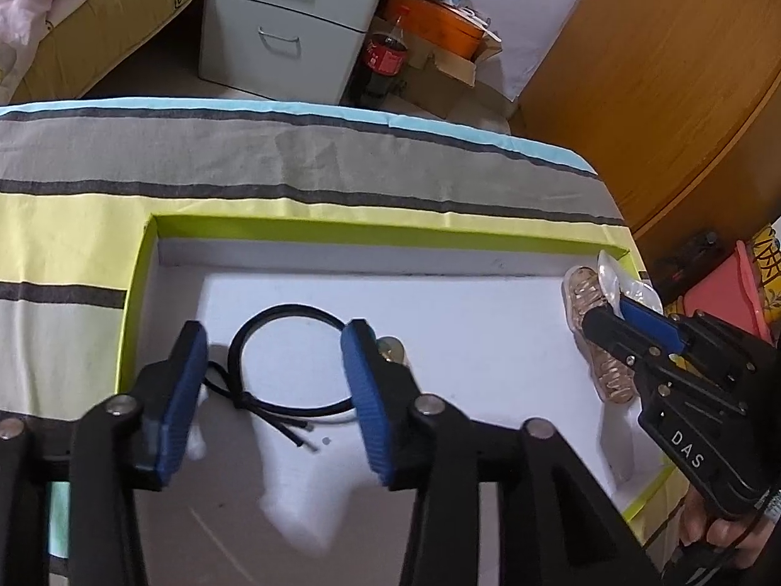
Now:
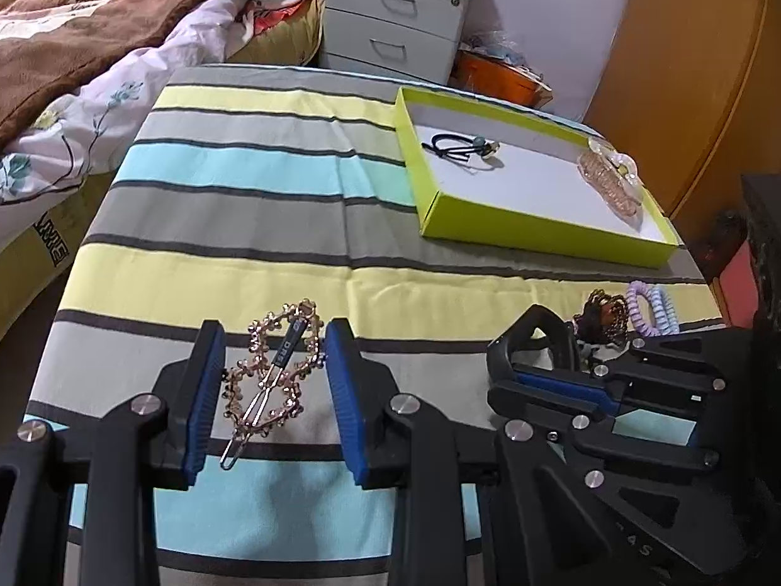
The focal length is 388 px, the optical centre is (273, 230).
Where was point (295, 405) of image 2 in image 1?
out of view
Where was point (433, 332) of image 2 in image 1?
out of view
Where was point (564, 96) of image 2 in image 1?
[513, 47]
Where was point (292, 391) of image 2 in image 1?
out of view
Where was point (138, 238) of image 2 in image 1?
out of view
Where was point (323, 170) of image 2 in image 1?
out of view
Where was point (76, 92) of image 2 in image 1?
out of view
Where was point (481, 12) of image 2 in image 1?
out of view
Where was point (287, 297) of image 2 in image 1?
out of view
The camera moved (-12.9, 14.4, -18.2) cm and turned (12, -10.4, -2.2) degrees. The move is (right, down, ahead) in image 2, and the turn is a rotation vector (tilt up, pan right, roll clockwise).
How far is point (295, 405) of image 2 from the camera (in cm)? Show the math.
In image 1: out of view, so can't triangulate
Depth by eye ≈ 11.4 cm
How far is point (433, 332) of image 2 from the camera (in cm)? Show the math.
In image 1: out of view, so can't triangulate
Depth by eye ≈ 18.4 cm
